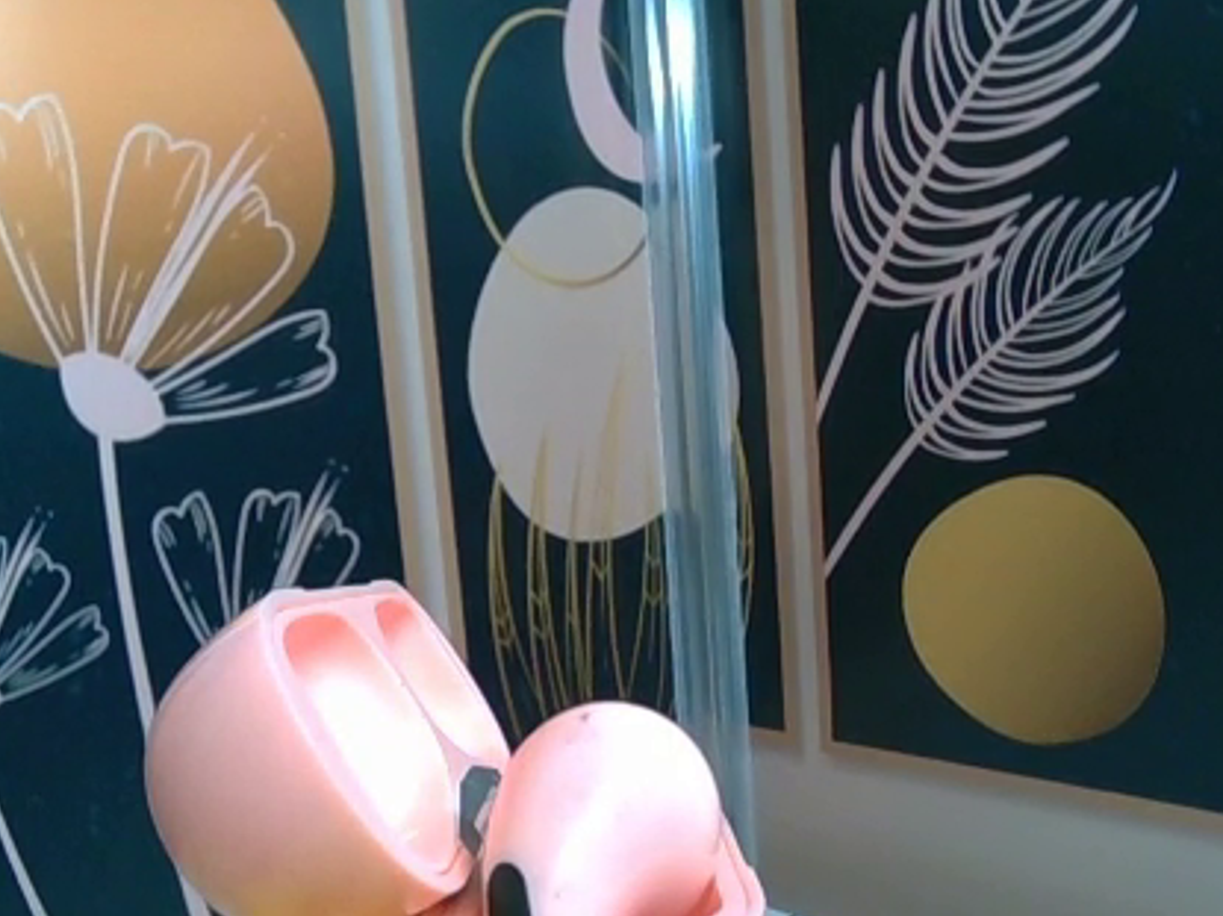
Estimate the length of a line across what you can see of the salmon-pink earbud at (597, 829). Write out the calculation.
Real size ≈ 1.6 cm
Edge pixels: (487, 829), (723, 829)
Apparent size = 723 - 487 = 236 px
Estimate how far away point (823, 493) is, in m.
0.855
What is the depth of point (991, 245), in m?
0.734
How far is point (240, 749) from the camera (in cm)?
7.1
